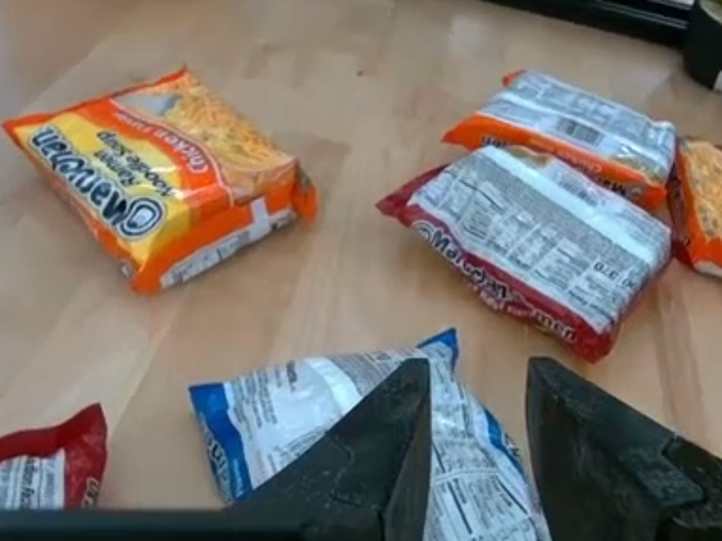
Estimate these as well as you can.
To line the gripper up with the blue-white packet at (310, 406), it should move 0.050 meters to the left and 0.055 meters down.
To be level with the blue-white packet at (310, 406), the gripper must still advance 0.088 meters.
